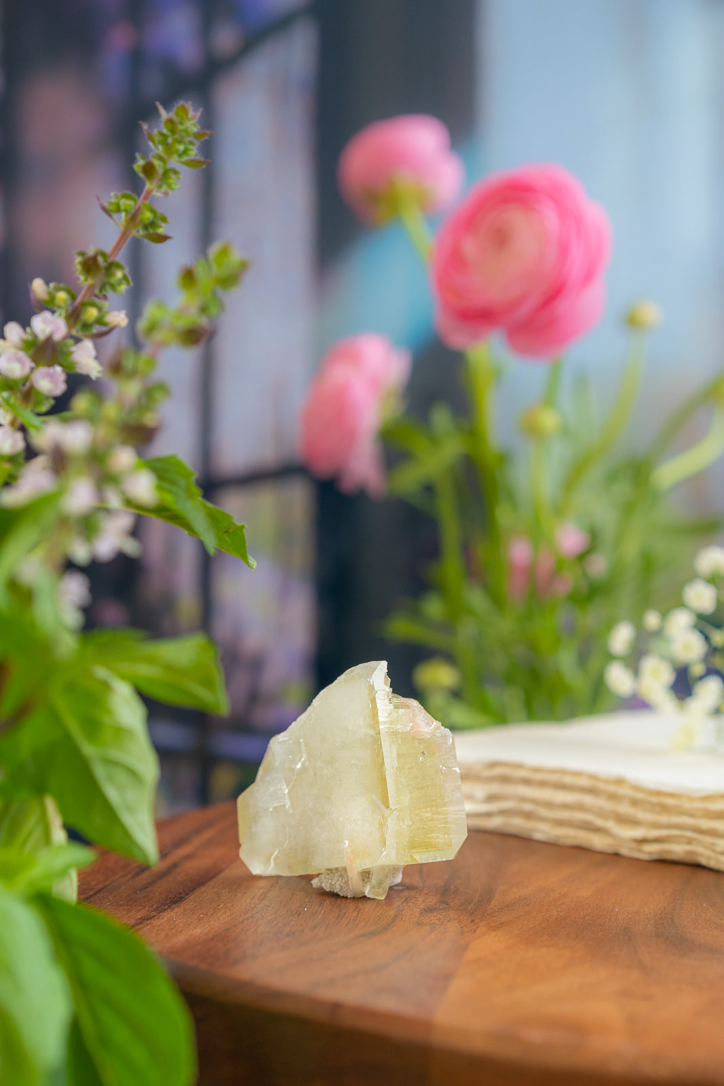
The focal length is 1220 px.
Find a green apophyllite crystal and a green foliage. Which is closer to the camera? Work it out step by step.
Green apophyllite crystal: pixel (355, 790), depth ≈ 27.8 cm
Green foliage: pixel (195, 510), depth ≈ 23.2 cm
Depths: 23.2 < 27.8
Closer: green foliage
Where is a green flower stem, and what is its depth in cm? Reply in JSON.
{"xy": [486, 459], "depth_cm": 53.2}
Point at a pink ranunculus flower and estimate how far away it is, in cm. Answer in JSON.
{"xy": [521, 263], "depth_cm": 47.1}
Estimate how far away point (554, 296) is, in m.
0.469
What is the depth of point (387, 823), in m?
0.274
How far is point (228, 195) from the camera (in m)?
0.579
